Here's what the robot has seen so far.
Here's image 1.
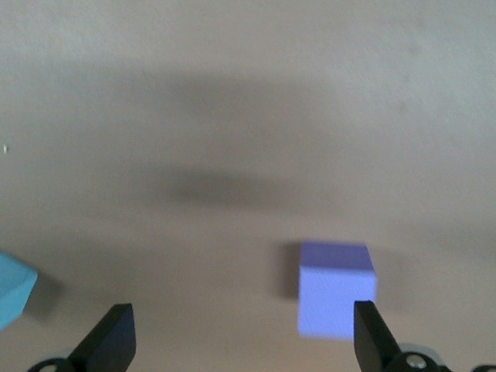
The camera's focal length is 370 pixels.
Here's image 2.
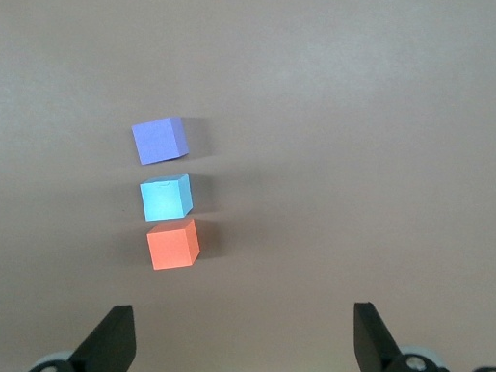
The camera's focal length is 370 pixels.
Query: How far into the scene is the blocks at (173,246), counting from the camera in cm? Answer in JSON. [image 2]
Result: {"result_cm": 59}
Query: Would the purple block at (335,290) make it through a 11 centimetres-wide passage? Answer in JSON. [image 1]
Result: {"result": true}
